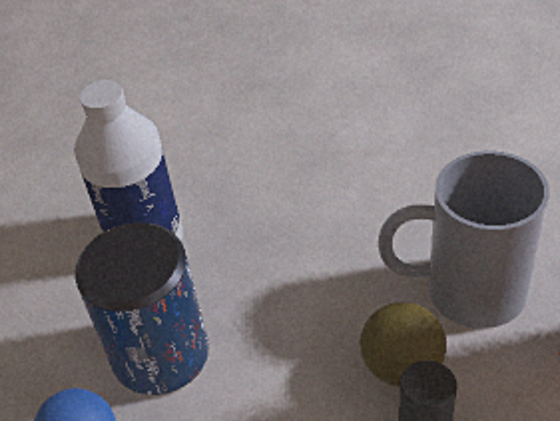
For my depth test, please say which of the cylinder at 425,414 and the point at 499,212 is the farther object. the point at 499,212
What depth would a depth sensor at the camera report for the point at 549,322? Spell it out. sixty-four centimetres
How much is the distance from the bottle at 124,162 to the cylinder at 425,414? Spell it out. twenty-seven centimetres
How far away from the viewer does the mug at 475,256 sit? Spell it out. fifty-eight centimetres
What depth does the camera see the bottle at 124,162 at? Spell it out. sixty-three centimetres
